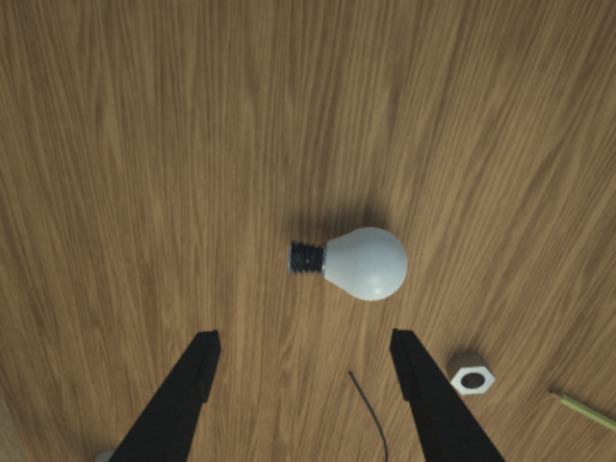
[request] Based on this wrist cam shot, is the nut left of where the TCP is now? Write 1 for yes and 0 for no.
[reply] 0
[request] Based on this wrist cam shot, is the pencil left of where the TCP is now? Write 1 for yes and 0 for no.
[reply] 0
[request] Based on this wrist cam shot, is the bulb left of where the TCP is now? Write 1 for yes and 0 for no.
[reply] 0
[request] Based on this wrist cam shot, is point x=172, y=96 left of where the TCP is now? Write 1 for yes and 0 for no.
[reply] 1
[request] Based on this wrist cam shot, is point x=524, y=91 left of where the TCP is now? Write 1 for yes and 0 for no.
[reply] 0
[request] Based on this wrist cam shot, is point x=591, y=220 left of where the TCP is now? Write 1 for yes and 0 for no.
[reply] 0
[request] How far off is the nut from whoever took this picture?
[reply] 29.0 cm
